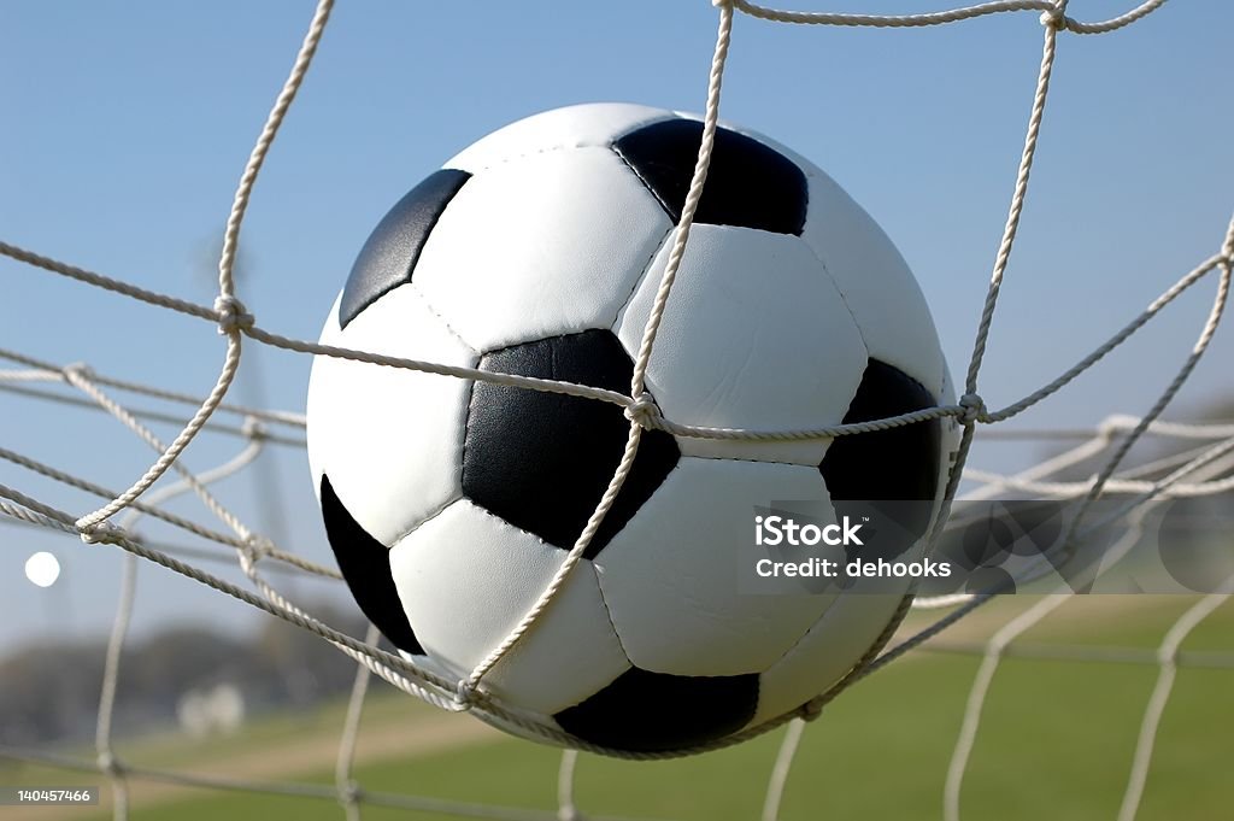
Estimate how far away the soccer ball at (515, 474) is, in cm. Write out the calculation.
Opposite edges: (306, 425), (955, 429)
Real size ≈ 20.4 cm
Size in the image = sqrt((955 - 306)^2 + (429 - 425)^2) = 649 px
Focal length ≈ 5380 px
Depth = focal length * real size / size in the image = 5380 * 20.4 / 649 = 169.1 cm
